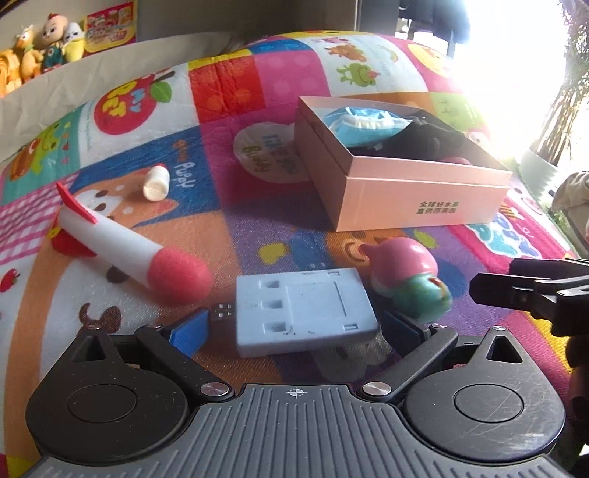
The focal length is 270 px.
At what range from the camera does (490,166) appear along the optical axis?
249 millimetres

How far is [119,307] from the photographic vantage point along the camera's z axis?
15.4cm

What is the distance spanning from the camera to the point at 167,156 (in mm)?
330

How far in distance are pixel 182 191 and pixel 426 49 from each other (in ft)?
1.956

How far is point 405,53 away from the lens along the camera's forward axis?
42.0 cm

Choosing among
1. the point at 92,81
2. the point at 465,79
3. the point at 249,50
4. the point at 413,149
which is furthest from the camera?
the point at 92,81

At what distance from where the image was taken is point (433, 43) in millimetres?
2012

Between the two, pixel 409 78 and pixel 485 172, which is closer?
pixel 485 172

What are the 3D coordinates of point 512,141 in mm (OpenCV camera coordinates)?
(487, -227, 444)

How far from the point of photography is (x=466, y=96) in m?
0.434

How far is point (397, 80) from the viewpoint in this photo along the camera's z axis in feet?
1.293

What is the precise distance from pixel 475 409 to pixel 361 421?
0.028m

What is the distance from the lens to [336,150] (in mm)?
210

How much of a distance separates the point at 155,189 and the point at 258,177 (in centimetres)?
11.0

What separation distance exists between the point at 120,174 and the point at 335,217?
274 millimetres

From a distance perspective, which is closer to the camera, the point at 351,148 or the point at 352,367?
the point at 352,367

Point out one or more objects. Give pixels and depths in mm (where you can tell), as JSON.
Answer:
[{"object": "pink cardboard box", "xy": [416, 199], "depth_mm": 216}, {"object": "pale blue plug adapter", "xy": [306, 311], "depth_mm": 134}, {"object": "small white bottle", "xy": [157, 182], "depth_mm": 234}, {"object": "potted plant", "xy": [552, 121]}]

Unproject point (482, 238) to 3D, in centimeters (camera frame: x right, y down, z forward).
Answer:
(19.3, -0.5, 23.9)
